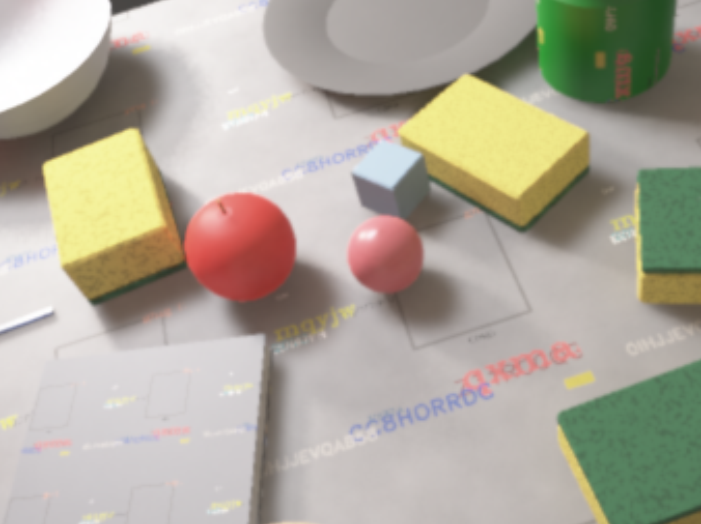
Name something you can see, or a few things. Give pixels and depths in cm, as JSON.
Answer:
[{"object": "sponge", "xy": [113, 218], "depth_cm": 51.2}]

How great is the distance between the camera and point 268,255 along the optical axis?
464 mm

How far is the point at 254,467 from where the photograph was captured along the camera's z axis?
418 mm

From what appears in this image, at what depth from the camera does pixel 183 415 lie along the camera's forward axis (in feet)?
1.444

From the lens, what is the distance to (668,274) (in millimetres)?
415

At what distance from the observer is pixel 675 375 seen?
0.377 m

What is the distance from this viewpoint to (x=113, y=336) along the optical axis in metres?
0.507

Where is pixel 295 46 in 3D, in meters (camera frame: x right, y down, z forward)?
(-0.039, -0.156, 0.626)

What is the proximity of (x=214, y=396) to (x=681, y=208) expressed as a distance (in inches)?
10.33

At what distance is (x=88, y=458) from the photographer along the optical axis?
437 mm

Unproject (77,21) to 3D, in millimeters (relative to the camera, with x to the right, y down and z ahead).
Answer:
(-213, -187, 687)

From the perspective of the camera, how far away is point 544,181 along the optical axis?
1.544ft
